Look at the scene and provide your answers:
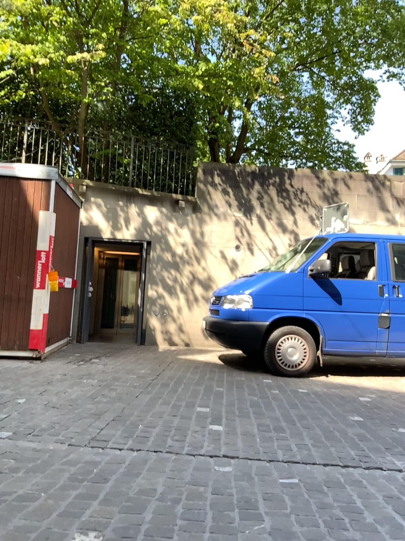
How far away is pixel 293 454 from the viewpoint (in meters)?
2.65

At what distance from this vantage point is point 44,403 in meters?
3.50

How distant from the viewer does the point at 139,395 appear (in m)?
3.98

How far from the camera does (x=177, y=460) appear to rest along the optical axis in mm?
2408

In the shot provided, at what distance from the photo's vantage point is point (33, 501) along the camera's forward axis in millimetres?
1777

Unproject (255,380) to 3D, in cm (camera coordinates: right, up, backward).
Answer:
(56, -120, -487)

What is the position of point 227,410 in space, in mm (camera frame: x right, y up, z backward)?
(197, -1133, -3639)

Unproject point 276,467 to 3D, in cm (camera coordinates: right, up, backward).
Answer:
(39, -105, -240)

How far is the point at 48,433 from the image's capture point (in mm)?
2770

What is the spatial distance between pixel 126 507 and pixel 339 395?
3.08 m

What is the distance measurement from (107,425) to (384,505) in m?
1.80

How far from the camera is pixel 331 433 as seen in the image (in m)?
3.17

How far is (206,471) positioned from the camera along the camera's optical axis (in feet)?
7.38

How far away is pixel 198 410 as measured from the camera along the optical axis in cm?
359
